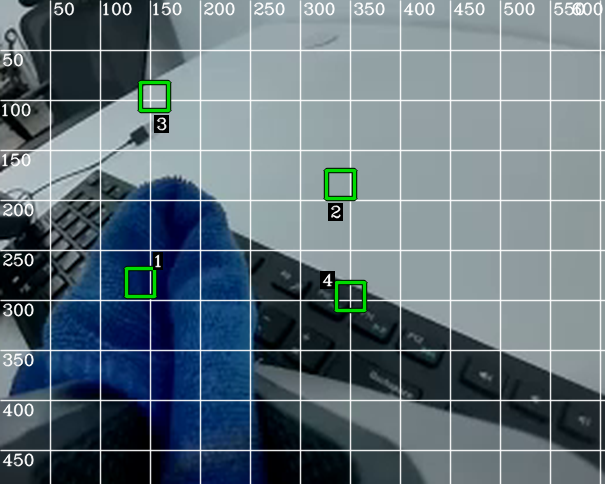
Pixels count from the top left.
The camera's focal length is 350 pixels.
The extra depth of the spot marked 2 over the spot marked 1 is 0.165 metres.
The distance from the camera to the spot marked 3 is 0.446 metres.
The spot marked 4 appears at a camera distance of 0.158 metres.
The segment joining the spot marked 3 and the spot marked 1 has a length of 0.461 metres.
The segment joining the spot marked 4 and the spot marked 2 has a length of 0.104 metres.
